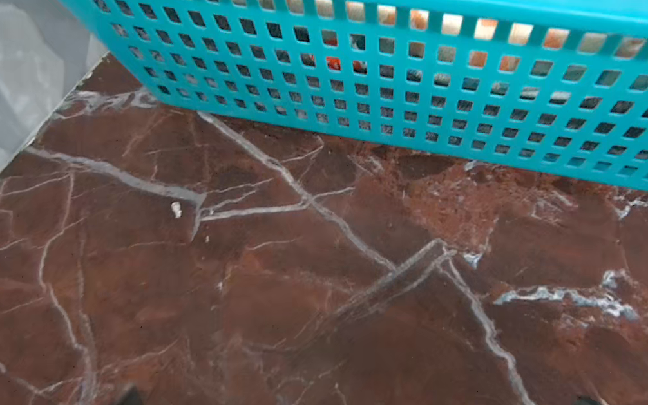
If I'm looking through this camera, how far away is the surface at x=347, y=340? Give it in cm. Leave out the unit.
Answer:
17
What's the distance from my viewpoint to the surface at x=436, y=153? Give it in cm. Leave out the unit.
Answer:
22
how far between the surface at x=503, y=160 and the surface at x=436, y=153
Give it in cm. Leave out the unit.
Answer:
3
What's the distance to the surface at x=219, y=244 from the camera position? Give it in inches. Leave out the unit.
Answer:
8
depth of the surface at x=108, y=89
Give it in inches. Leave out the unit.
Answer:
10
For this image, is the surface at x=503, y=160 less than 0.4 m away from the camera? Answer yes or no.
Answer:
yes
